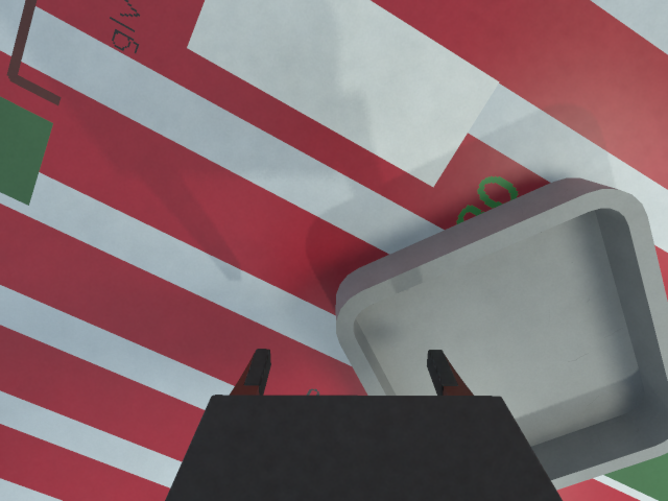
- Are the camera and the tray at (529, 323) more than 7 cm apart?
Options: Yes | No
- Yes
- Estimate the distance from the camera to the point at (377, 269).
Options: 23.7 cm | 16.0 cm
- 16.0 cm
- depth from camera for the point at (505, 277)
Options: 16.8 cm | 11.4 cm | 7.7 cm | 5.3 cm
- 16.8 cm
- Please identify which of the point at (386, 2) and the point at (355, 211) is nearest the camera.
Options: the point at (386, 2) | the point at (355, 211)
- the point at (386, 2)
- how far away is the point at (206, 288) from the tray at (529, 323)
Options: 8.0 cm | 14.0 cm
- 14.0 cm
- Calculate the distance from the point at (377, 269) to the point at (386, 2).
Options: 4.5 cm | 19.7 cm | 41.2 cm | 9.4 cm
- 9.4 cm
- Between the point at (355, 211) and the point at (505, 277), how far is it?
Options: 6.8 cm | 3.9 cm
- 6.8 cm
